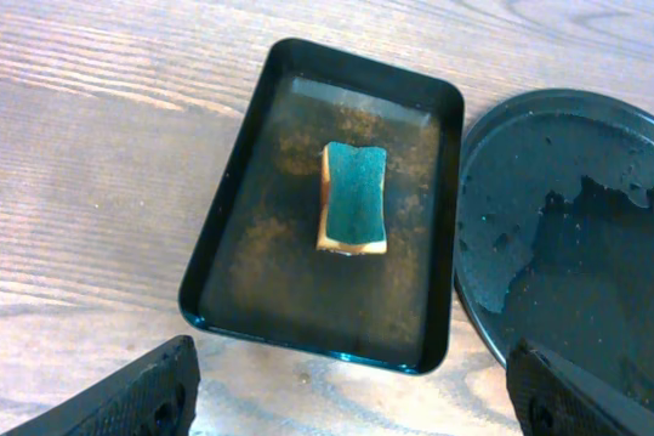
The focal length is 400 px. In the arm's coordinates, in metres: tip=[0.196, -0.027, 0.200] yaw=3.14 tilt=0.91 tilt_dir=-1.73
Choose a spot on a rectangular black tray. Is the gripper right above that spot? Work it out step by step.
Rectangular black tray: at (354, 309)
Where the gripper would land: (293, 387)
Offset right in the image ≈ 0.044 m
Offset up in the image ≈ 0.058 m
Image right, in the arm's axes = (cos(yaw), sin(yaw)) = (cos(3.14), sin(3.14)) = (-1.000, 0.002)
Image up, in the arm's axes = (-sin(yaw), cos(yaw)) = (-0.002, -1.000)
Move = offset right · image right + offset up · image up = 0.044 · (-1.000, 0.002) + 0.058 · (-0.002, -1.000) = (-0.044, -0.058) m
Target = tip + move = (0.196, -0.027) + (-0.044, -0.058) = (0.152, -0.085) m
Distance to move = √((-0.044)² + (-0.058)²) = 0.073 m
Lined up (within 0.02 m)? 0.073 ≥ 0.02, so no
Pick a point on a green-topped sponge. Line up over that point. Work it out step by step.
Green-topped sponge: at (352, 230)
Where the gripper would land: (293, 387)
Offset right in the image ≈ 0.036 m
Offset up in the image ≈ 0.113 m
Image right, in the arm's axes = (cos(yaw), sin(yaw)) = (cos(3.14), sin(3.14)) = (-1.000, 0.002)
Image up, in the arm's axes = (-sin(yaw), cos(yaw)) = (-0.002, -1.000)
Move = offset right · image right + offset up · image up = 0.036 · (-1.000, 0.002) + 0.113 · (-0.002, -1.000) = (-0.036, -0.113) m
Target = tip + move = (0.196, -0.027) + (-0.036, -0.113) = (0.160, -0.140) m
Distance to move = √((-0.036)² + (-0.113)²) = 0.119 m
Already lined up (within 0.02 m)? 0.119 ≥ 0.02, so no
